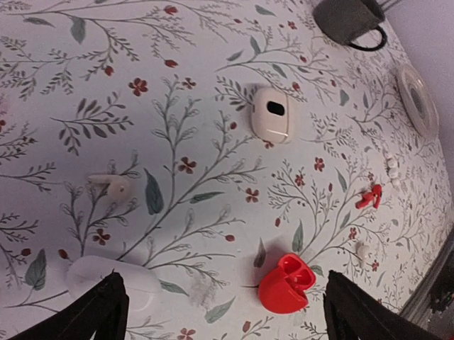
camera-to-white earbud at (118, 190) distance: 0.166 metres
fingertip-nearest of the red charging case at (282, 287), the grey mug at (344, 20): the red charging case
the white earbud at (118, 190) lateral side vs the fingertips: left
